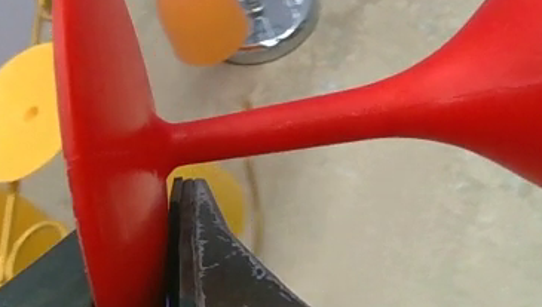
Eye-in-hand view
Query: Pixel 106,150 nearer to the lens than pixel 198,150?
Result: Yes.
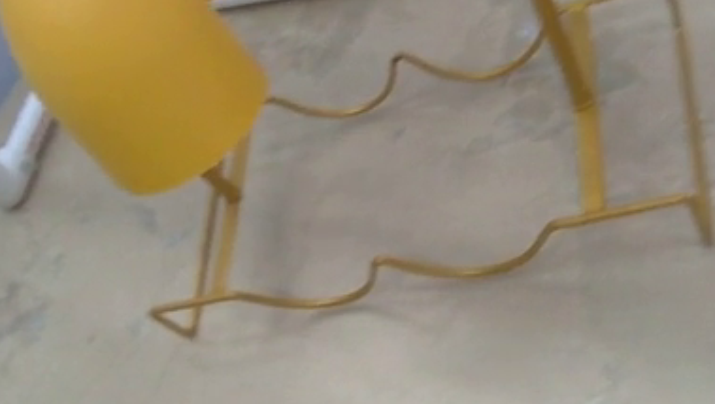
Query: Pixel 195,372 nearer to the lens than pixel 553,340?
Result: No.
